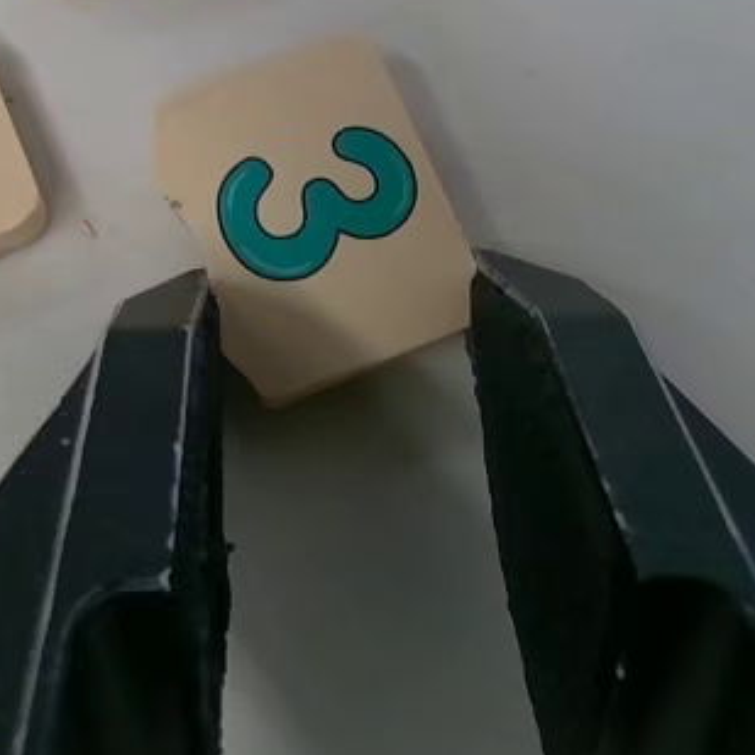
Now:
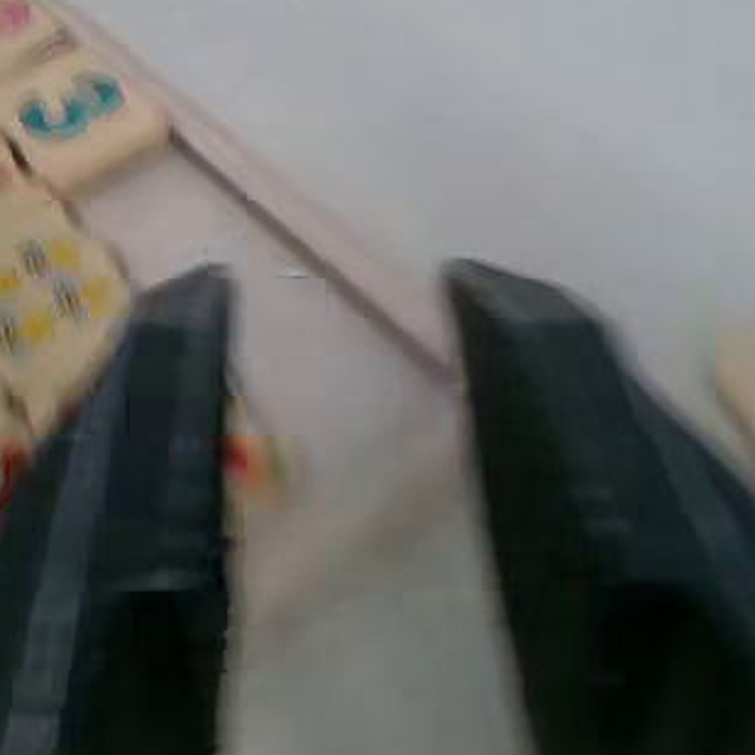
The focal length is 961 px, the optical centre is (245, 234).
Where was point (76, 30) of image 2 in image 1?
out of view
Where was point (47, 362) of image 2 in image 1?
out of view
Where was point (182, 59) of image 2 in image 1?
out of view
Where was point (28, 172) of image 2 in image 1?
out of view
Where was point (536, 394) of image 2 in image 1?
on the gripper
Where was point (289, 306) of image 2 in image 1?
out of view
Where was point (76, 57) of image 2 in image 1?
out of view
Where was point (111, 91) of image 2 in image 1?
out of view
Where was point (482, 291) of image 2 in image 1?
on the gripper
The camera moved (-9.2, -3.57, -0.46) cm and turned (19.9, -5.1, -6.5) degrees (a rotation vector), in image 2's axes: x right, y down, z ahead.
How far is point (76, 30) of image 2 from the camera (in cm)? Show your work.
In image 1: out of view, so can't triangulate
Estimated depth ≈ 21.5 cm
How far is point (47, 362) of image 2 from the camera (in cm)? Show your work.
In image 1: out of view, so can't triangulate
Estimated depth ≈ 15.2 cm
